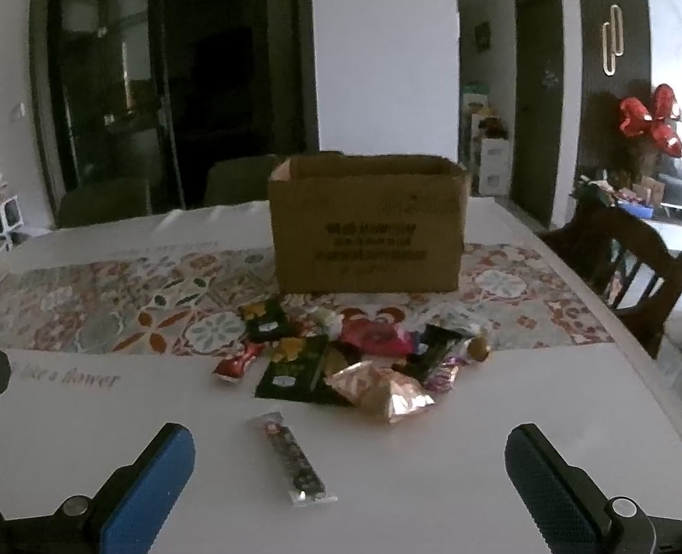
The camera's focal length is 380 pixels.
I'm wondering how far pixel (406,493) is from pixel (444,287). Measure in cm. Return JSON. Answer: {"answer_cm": 28.8}
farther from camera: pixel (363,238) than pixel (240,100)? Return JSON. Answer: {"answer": false}
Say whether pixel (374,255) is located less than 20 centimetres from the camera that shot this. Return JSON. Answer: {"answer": false}
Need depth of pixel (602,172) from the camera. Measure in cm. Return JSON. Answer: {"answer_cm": 217.0}
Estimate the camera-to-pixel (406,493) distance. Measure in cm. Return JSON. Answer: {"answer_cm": 23.0}
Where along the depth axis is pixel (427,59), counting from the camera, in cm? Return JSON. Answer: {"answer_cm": 138.2}
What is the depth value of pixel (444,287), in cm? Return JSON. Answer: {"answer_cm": 46.8}
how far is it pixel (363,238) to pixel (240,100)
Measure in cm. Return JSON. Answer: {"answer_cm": 154.1}
